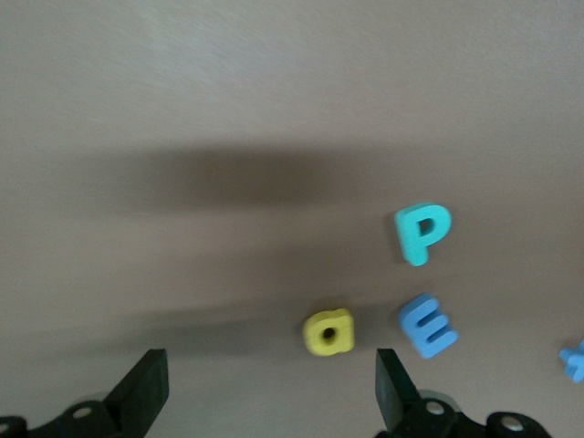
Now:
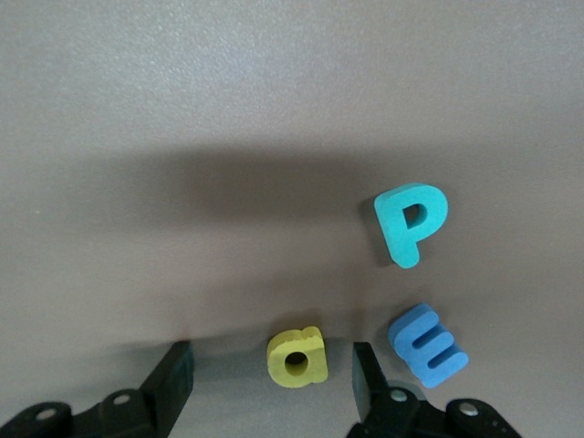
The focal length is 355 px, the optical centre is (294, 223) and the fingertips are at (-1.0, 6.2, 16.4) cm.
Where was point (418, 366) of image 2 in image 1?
[419, 340]
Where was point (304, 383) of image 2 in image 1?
[334, 352]
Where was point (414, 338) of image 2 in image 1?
[418, 319]
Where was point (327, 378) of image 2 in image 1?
[353, 347]
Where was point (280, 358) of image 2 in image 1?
[316, 332]
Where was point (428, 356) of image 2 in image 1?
[427, 333]
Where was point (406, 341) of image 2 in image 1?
[412, 322]
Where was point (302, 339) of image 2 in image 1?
[334, 318]
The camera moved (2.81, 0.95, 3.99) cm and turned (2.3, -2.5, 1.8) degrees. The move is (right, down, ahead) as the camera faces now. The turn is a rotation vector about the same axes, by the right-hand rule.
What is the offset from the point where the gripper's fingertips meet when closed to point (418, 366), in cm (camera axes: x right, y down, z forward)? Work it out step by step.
In image 1: (419, 340)
Lens distortion: small
Corrected for the turn = (419, 340) rotated by (-2.3, 2.5, -1.8) degrees = (443, 354)
Parallax in x = 443 - 418 = 25 px
Pixels from centre = 443 - 294 = 149 px
Depth = (focal length * move right - pixels from centre * move ahead) / parallax = (355 * 2.81 - 149 * 3.99) / 25 = (997.55 - 594.51) / 25 = 403.04 / 25 = 16.1 cm
Right of the camera = (x - centre x) * depth / focal length = (418 - 294) * 16.1 / 355 = 5.6 cm
Down from the camera = (y - centre y) * depth / focal length = (366 - 223) * 16.1 / 355 = 6.5 cm
Offset = (right, down, depth) - fingertips = (5.6, 6.5, 16.1) - (-1.0, 6.2, 16.4) = (6.6, 0.3, -0.3) cm
Between the fingers? no
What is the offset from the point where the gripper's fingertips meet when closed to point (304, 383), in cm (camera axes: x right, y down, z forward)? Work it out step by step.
In image 1: (334, 352)
Lens distortion: small
Corrected for the turn = (334, 352) rotated by (-2.3, 2.5, -1.8) degrees = (355, 368)
Parallax in x = 355 - 304 = 51 px
Pixels from centre = 355 - 294 = 61 px
Depth = (focal length * move right - pixels from centre * move ahead) / parallax = (355 * 2.81 - 61 * 3.99) / 51 = (997.55 - 243.39) / 51 = 754.16 / 51 = 14.8 cm
Right of the camera = (x - centre x) * depth / focal length = (304 - 294) * 14.8 / 355 = 0.4 cm
Down from the camera = (y - centre y) * depth / focal length = (383 - 223) * 14.8 / 355 = 6.7 cm
Offset = (right, down, depth) - fingertips = (0.4, 6.7, 14.8) - (-1.0, 6.2, 16.4) = (1.4, 0.5, -1.6) cm
Between the fingers? yes
